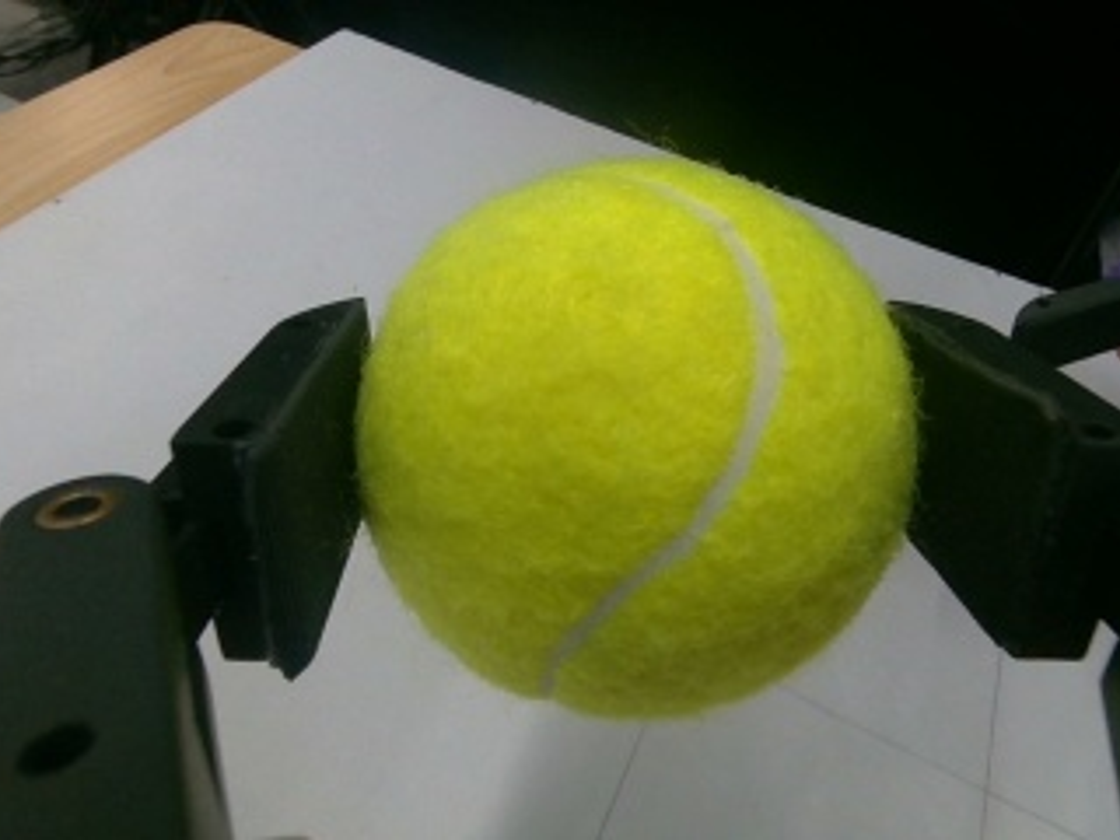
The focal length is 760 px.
What does the tennis ball at (638, 435) measure across in inches? Format: JSON

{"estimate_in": 2.6}

Give me the depth of the tennis ball at (638, 435). Answer in inches. Format: JSON

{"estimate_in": 2.9}

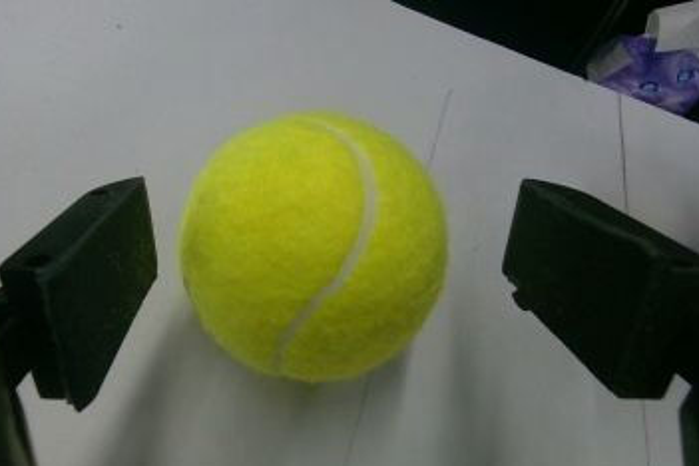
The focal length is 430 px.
Give me the depth of the tennis ball at (313, 243). Answer in inches. Format: JSON

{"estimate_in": 3.2}

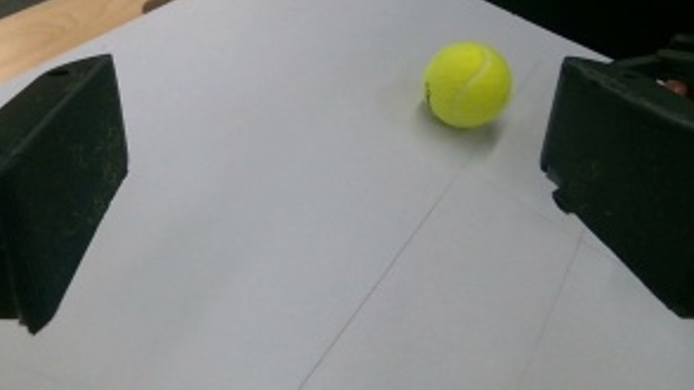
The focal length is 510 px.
Give me the depth of the far-off ball at (468, 81). Answer in inches. Format: JSON

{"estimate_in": 14.7}

